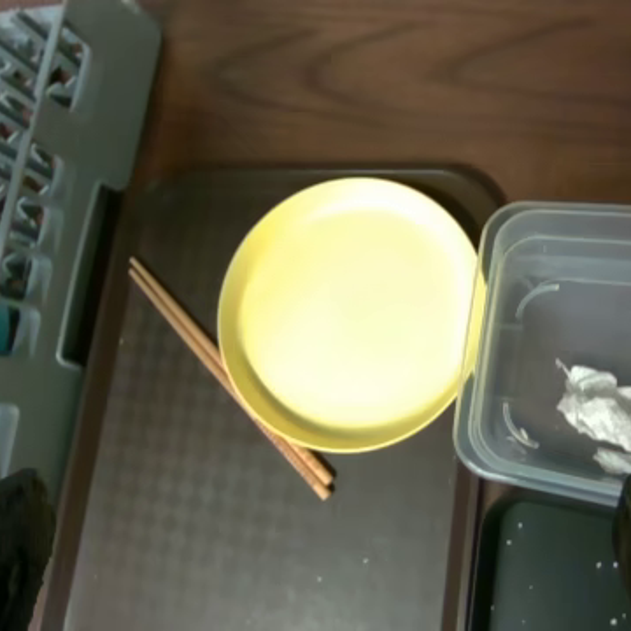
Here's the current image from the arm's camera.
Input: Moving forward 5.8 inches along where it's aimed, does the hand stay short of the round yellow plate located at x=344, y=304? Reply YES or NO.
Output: YES.
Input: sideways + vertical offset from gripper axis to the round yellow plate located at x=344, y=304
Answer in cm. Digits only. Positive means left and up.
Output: -1.1, -8.9
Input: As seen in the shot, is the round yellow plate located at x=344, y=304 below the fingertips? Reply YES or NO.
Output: NO.
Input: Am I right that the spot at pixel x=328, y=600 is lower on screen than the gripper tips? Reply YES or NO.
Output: YES.
